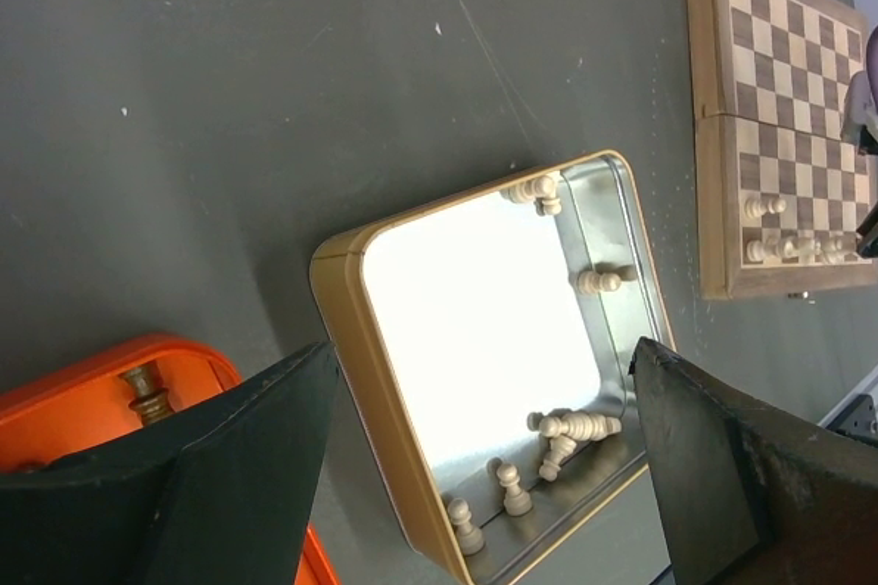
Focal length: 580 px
Okay so which is closer to the fingers, the pale pawn at (x=519, y=503) or the orange tray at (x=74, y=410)?
=> the orange tray
